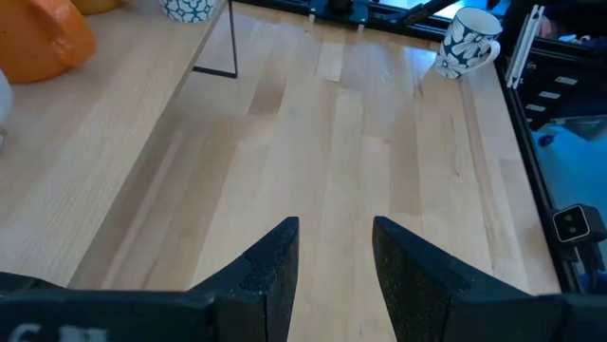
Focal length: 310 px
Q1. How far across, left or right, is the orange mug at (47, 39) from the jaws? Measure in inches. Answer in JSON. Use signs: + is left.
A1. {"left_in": 9.4}

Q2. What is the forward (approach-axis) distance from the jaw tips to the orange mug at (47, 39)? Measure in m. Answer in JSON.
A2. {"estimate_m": 0.194}

